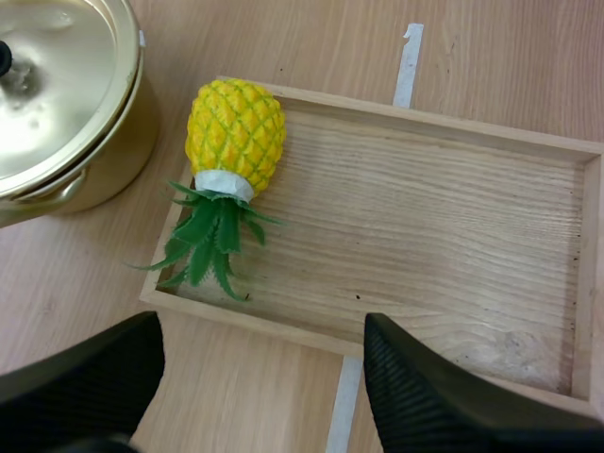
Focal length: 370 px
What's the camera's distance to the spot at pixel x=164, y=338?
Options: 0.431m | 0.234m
0.234m
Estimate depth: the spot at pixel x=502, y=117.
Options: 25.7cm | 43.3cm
25.7cm
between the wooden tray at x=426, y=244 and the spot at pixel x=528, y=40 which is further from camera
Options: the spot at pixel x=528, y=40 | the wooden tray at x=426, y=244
the spot at pixel x=528, y=40
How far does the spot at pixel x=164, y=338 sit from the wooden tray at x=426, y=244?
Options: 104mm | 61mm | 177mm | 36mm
177mm
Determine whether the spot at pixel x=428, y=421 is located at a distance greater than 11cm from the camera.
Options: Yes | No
No
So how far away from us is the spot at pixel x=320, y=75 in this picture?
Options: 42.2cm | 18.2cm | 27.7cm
27.7cm
